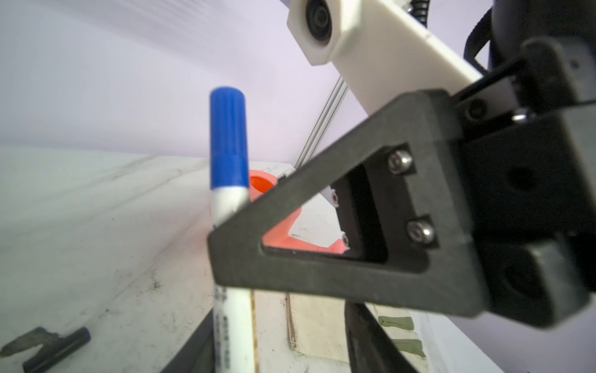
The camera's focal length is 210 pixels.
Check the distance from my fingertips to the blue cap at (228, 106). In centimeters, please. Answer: 8.2 centimetres
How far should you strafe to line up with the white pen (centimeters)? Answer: left 1.7 centimetres
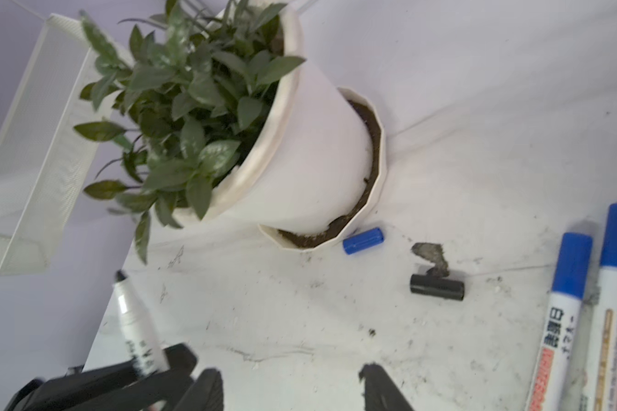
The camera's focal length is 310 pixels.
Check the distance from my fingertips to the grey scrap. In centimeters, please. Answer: 18.2 centimetres
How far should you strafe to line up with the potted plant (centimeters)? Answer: left 0.3 centimetres
